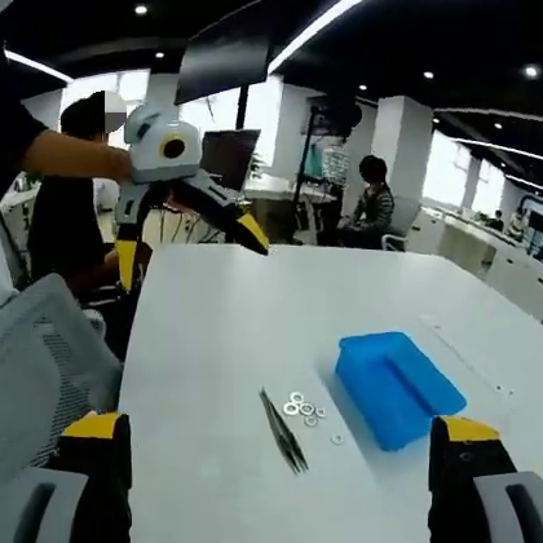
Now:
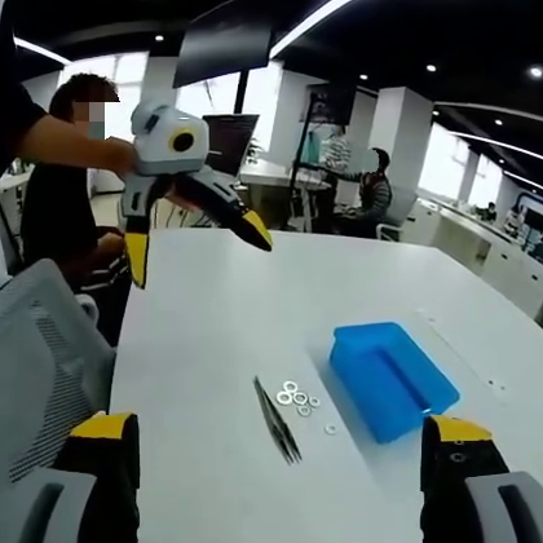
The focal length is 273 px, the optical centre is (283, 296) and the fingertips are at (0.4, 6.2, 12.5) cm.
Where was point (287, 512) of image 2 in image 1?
[293, 522]
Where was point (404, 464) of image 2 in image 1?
[410, 471]
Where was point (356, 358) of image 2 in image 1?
[362, 368]
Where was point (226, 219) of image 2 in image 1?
[222, 223]
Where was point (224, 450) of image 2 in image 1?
[229, 461]
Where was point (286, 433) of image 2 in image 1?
[292, 443]
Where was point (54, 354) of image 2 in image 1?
[62, 370]
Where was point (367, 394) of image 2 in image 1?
[374, 404]
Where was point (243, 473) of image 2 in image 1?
[249, 483]
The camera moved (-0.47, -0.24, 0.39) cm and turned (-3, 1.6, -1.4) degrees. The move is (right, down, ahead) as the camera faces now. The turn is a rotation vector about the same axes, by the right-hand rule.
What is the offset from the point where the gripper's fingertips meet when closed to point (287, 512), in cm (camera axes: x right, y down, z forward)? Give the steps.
Match in image 1: (293, 522)
Lens distortion: too large to triangulate
Depth by eye ≈ 19.2 cm
Right of the camera ≈ 0.4 cm
Down from the camera ≈ 19.7 cm
Offset = (right, down, depth) - fingertips = (0.4, 19.7, 19.2) - (0.4, 6.2, 12.5) = (0.0, 13.5, 6.7) cm
Between the fingers? no
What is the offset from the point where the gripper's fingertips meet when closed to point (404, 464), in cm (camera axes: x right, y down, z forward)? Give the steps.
Match in image 1: (410, 471)
Lens distortion: too large to triangulate
Depth by eye ≈ 24.7 cm
Right of the camera ≈ 13.8 cm
Down from the camera ≈ 19.3 cm
Offset = (right, down, depth) - fingertips = (13.8, 19.3, 24.7) - (0.4, 6.2, 12.5) = (13.4, 13.1, 12.2) cm
Between the fingers? no
